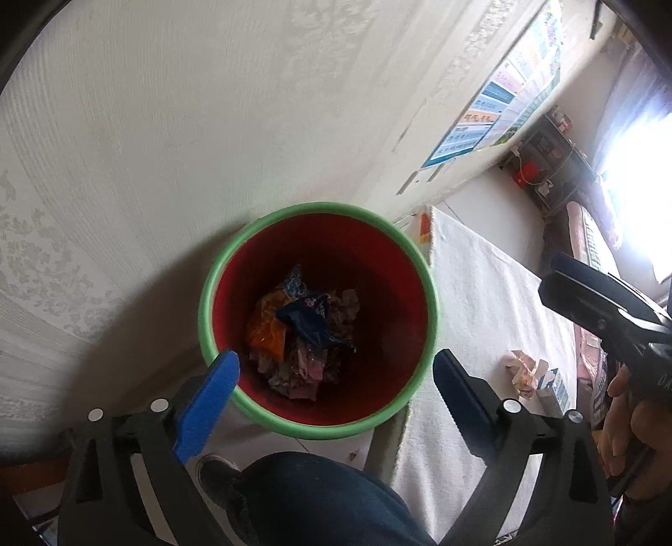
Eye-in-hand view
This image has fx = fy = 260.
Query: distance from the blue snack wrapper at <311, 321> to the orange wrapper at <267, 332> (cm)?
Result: 6.3 cm
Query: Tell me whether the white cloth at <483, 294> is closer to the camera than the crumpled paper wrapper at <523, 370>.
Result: no
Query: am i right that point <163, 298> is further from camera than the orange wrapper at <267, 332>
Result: no
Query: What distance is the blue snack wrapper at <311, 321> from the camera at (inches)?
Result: 13.5 in
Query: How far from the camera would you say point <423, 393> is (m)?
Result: 0.263 m
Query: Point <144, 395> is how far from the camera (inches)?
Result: 17.6 in
